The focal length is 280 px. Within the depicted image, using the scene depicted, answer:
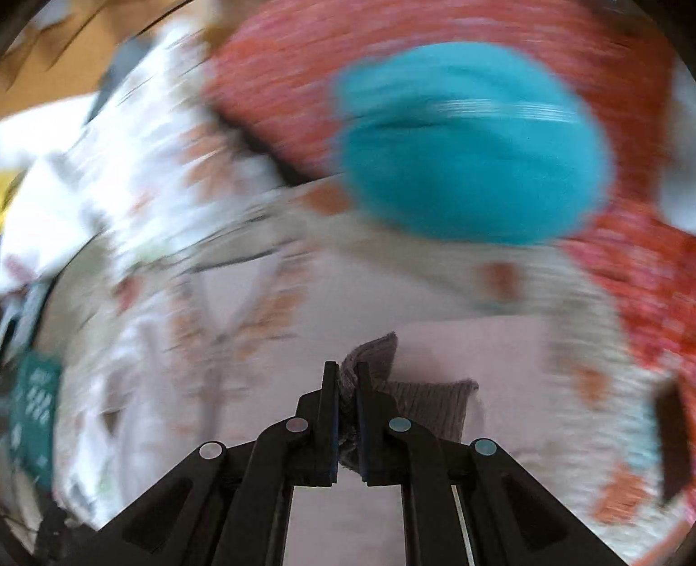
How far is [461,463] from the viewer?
0.062 meters

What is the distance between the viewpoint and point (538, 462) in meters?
0.171

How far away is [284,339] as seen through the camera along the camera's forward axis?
307 mm

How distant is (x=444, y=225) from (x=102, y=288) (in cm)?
83.6

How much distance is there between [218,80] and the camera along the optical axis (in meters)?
0.310

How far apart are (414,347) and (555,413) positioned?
167 millimetres

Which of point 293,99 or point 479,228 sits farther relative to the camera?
point 293,99

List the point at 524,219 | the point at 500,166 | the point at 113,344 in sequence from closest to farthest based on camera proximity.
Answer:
the point at 500,166
the point at 524,219
the point at 113,344

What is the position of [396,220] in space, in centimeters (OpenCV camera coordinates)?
(5.3, -6.9, 29.9)

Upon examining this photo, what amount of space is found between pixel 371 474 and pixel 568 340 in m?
0.273

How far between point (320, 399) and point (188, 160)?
43.4 cm

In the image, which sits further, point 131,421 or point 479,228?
point 131,421

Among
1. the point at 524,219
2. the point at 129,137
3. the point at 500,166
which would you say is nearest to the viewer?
the point at 500,166

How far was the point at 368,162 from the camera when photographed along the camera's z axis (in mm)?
273

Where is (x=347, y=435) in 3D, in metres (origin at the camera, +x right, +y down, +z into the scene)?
(0.000, 0.057, 0.094)

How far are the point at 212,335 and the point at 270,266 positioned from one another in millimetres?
129

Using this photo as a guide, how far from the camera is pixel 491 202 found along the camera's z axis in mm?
247

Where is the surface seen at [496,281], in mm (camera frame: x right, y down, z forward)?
(164, -4, 277)

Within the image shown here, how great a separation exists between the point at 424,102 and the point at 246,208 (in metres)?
0.341

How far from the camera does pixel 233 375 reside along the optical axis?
1.011 ft

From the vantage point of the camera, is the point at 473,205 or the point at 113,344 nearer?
the point at 473,205

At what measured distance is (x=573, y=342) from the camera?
0.702 feet

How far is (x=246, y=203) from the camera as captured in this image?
0.451 meters
